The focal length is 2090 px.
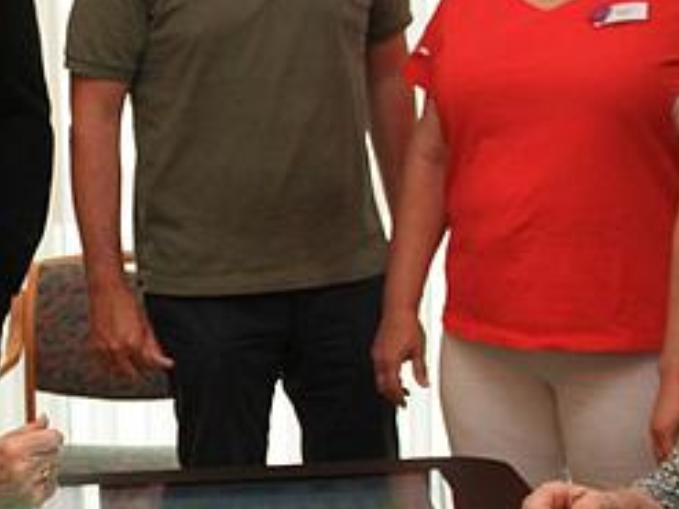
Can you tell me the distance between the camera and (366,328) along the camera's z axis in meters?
3.29

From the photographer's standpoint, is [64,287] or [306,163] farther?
[64,287]

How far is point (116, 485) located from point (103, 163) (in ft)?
3.14

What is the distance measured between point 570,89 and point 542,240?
0.67 feet

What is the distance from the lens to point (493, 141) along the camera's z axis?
290 cm

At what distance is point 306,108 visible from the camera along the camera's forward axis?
3.24 meters

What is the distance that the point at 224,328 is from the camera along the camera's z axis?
322 cm

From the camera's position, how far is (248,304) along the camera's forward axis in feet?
10.6

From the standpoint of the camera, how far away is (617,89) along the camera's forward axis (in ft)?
9.23

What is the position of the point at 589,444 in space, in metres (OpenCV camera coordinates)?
(0.33, 0.26, 2.87)

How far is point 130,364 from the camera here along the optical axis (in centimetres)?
330

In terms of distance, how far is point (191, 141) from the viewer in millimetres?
3240

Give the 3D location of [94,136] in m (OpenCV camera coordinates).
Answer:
(-0.39, -0.19, 3.29)

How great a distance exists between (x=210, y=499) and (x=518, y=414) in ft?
2.29

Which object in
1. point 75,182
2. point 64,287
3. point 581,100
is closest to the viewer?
point 581,100

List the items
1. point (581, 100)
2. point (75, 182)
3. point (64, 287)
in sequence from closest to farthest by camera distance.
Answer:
point (581, 100)
point (75, 182)
point (64, 287)

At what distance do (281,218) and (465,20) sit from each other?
0.46 metres

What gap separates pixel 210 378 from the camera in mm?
3213

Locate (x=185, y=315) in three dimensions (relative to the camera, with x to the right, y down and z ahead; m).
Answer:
(-0.24, 0.09, 3.24)

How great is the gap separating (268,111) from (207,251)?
23 cm

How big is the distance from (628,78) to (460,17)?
0.95 feet

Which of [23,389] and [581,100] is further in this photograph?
[23,389]
